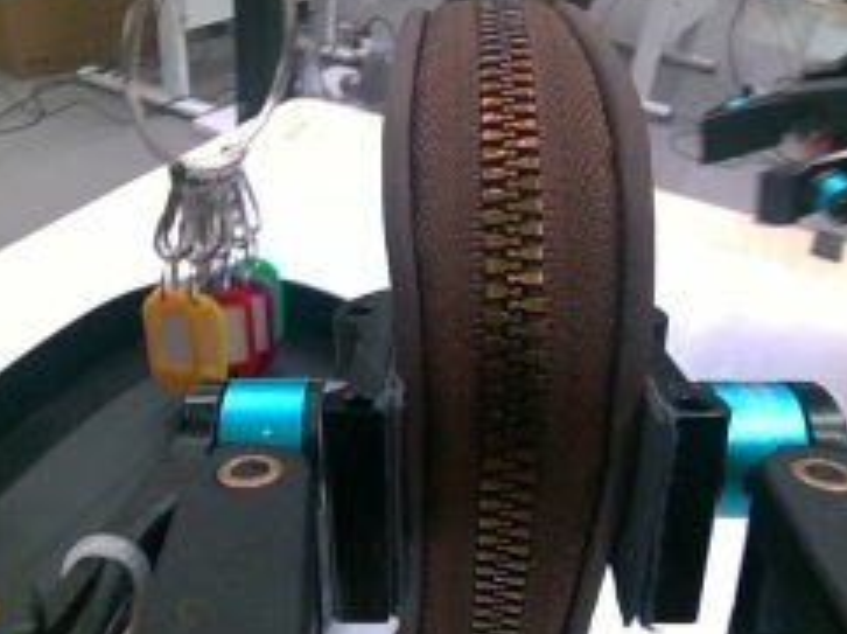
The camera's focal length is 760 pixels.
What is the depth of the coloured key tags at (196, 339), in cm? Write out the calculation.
Real size ≈ 3.1 cm
Endpoints: (145, 339), (225, 339)
Size in the image = 225 - 145 = 80 px
Distance = focal length · real size / size in the image = 760 · 3.1 / 80 = 29.4 cm
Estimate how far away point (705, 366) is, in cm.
39.1
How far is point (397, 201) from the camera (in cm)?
8.2
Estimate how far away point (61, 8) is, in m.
2.223
